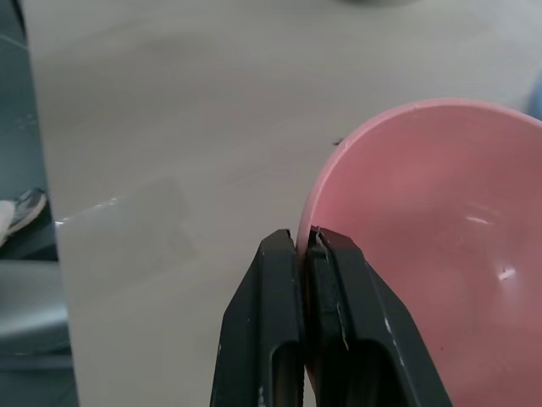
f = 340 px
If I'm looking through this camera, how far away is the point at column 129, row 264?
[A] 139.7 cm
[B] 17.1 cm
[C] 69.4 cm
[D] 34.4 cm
[B]

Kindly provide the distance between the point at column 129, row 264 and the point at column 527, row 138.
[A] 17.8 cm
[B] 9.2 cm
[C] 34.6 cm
[A]

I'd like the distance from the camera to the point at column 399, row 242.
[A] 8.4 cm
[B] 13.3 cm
[B]

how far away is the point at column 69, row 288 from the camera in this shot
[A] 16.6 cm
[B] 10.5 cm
[A]

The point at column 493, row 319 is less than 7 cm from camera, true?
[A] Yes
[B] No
[B]

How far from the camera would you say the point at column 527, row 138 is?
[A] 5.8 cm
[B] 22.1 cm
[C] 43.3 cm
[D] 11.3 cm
[D]

